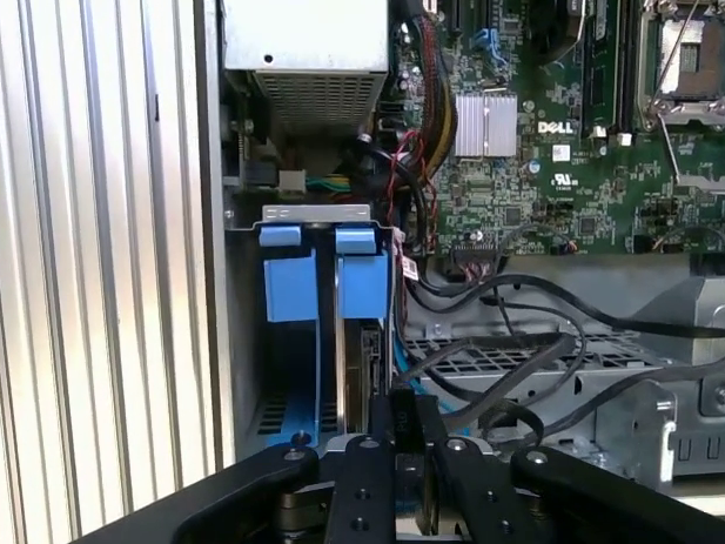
| nearer the camera, the disk located at (363,362) or the spot at (388,115) | disk located at (363,362) |
| real distance the spot at (121,252) to the disk located at (363,362) (cm) | 22.3 |
| estimated depth of the spot at (121,252) (cm) | 33.3 |
| deeper object, the spot at (557,261) vs the spot at (556,391) | spot at (557,261) |
| sensor-to-spot at (434,5) distance (cm) | 30.5 |
| camera range to the spot at (713,95) (cm) | 33.9 |
